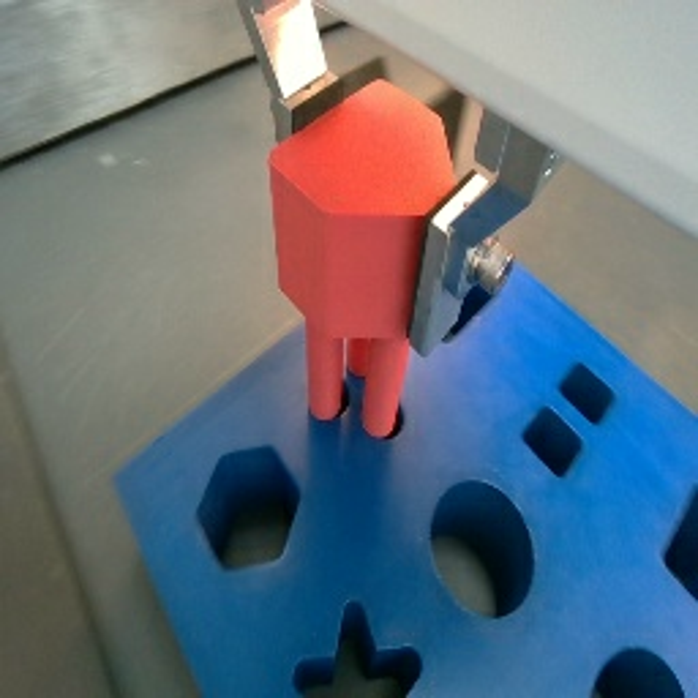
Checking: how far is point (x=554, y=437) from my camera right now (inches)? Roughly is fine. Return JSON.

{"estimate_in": 8}

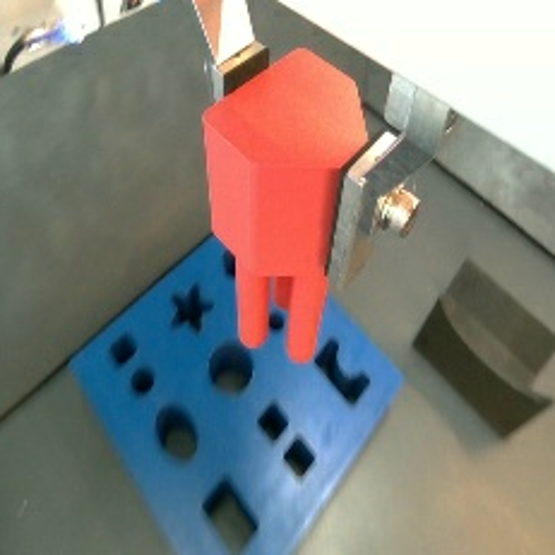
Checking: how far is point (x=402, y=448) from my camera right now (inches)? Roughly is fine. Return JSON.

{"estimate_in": 15}

